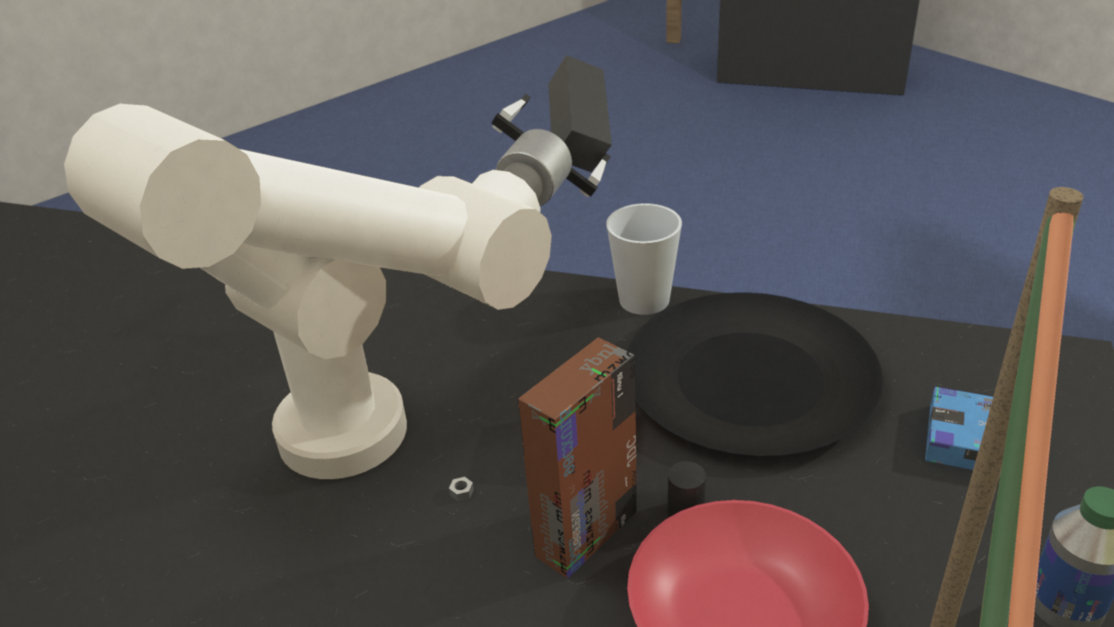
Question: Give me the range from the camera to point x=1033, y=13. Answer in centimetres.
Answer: approx. 351.2 centimeters

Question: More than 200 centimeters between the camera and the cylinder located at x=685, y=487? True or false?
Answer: false

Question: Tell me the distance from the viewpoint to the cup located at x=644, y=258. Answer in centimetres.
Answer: approx. 106.7 centimeters

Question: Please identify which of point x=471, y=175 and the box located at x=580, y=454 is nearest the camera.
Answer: the box located at x=580, y=454

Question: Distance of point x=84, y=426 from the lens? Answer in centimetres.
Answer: approx. 102.5 centimeters

